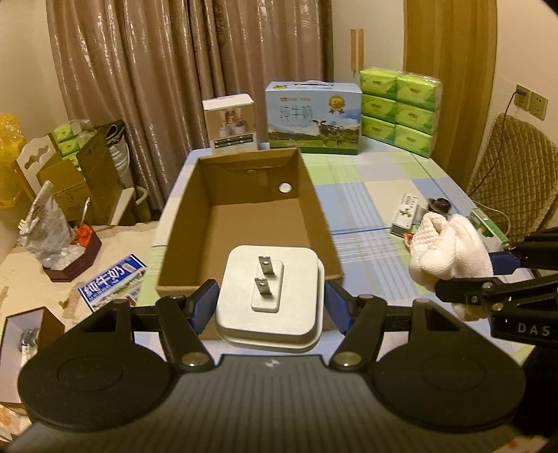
[request] I'd like the distance from the camera to the spot at pixel <188, 245>.
[reply] 0.416 m
[request] I'd like the distance from the camera to the spot at pixel <151, 256>.
[reply] 0.492 m
[request] I'd like the distance from the camera to the spot at pixel <178, 143>.
[reply] 1.648 m
[request] I'd like the distance from the camera to the spot at pixel <443, 46>.
[reply] 0.621 m
[request] I'd like the distance from the camera to the spot at pixel <419, 60>.
[reply] 0.666 m
[request] I'd like the distance from the camera to the spot at pixel <195, 306>.
[reply] 0.105 m
[request] Please report the distance between the lens and the spot at pixel <440, 298>.
[reply] 0.160 m
